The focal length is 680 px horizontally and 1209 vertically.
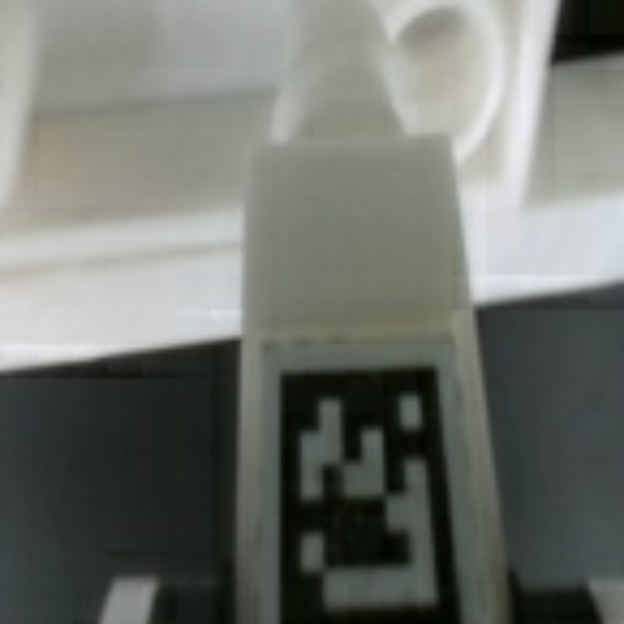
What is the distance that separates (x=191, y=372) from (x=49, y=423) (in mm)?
57

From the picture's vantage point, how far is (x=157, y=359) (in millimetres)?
246

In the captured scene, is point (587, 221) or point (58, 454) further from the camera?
point (58, 454)

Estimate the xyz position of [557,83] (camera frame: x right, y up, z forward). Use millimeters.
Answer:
(69, 36, 191)

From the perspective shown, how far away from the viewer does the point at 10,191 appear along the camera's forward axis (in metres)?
0.177

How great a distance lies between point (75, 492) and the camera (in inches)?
11.06

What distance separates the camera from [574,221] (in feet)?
0.590

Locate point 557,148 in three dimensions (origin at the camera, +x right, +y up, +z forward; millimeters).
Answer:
(66, 25, 183)

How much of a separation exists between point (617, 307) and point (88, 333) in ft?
0.590

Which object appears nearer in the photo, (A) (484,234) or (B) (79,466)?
(A) (484,234)

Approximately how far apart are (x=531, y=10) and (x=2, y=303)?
141 millimetres

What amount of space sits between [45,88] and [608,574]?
0.284m

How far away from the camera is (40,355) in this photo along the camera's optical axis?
0.194m

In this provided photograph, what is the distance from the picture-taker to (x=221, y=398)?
10.14 inches

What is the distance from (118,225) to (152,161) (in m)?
0.013

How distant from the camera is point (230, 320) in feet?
0.623

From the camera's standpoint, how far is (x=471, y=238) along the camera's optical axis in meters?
0.181

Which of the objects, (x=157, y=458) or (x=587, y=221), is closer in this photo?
(x=587, y=221)

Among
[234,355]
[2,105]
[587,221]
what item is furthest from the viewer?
[234,355]

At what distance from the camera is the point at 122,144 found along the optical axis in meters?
0.180

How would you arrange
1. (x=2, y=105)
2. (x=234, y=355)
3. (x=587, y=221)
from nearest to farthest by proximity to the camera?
(x=2, y=105), (x=587, y=221), (x=234, y=355)

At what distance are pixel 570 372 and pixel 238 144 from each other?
0.148 metres

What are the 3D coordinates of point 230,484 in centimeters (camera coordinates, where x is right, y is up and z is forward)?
(-3.4, -4.0, 28.4)
